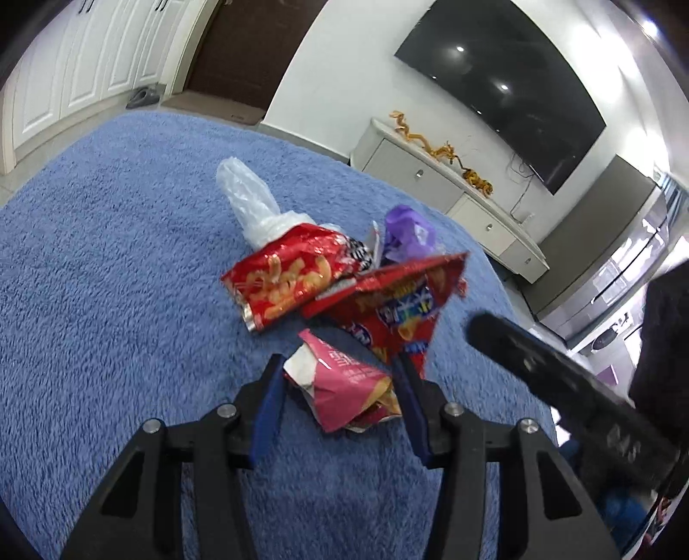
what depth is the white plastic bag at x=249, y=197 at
About 14.3 cm
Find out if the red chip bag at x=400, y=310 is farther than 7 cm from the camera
Yes
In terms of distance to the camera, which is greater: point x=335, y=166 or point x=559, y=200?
Point x=559, y=200
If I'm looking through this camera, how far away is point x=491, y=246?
About 160.0 cm
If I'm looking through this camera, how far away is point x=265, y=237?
About 14.2 cm
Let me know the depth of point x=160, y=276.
About 12.0 cm
